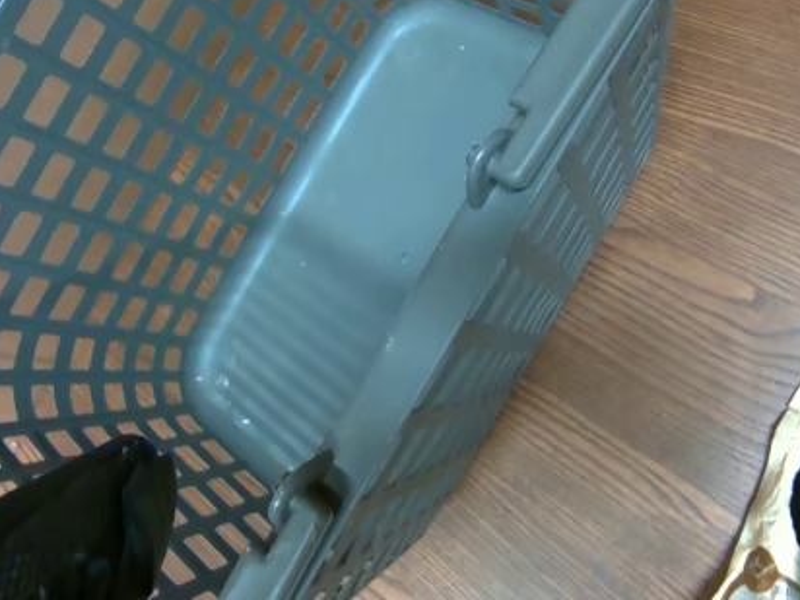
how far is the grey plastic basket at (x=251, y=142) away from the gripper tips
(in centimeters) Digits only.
38.7

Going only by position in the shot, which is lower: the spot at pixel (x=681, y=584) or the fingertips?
the spot at pixel (x=681, y=584)

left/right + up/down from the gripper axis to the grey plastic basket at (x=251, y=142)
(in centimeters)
14.8 left and 5.2 down

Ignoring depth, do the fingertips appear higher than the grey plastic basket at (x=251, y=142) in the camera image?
no

